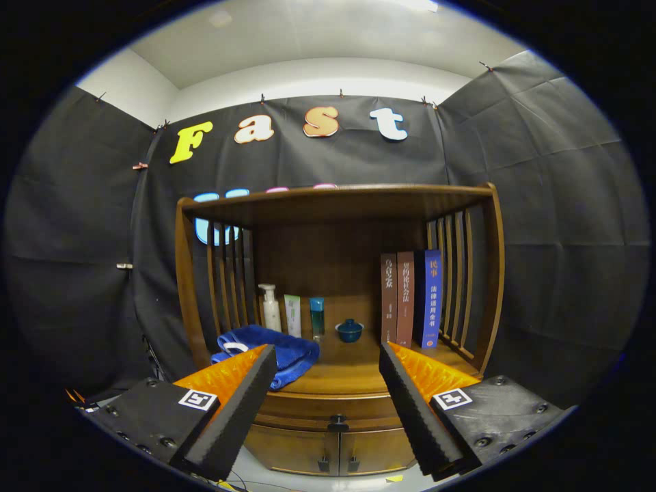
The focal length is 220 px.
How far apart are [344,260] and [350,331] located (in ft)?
0.769

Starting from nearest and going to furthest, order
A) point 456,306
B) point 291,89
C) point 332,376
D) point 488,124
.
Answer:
point 332,376
point 456,306
point 488,124
point 291,89

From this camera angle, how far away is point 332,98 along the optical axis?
3.460 feet

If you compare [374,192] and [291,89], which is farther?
[291,89]

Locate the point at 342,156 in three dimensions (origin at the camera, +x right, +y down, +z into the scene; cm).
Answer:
(7.1, -50.4, 101.2)

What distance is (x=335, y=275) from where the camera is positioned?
0.651 metres

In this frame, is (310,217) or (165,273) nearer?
(310,217)

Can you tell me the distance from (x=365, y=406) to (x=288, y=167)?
107.5cm

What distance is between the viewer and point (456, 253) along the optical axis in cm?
45.3

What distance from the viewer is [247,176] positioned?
101.2 cm

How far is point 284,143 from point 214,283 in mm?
920

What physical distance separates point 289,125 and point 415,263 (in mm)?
1046

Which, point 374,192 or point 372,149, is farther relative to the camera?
point 372,149

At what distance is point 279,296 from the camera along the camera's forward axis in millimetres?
662

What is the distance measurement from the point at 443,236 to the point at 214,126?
138.1 centimetres

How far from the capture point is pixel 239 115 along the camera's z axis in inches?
41.46

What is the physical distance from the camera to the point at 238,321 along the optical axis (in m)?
0.497

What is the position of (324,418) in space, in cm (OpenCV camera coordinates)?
(-0.6, 34.8, 27.9)

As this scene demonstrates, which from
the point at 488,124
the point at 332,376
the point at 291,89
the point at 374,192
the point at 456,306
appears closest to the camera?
the point at 374,192

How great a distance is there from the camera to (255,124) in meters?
1.040

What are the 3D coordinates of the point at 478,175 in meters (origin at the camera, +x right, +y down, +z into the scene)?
(0.705, -0.387, 0.829)

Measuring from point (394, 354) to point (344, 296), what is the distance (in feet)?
1.760

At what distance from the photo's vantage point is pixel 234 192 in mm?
1007
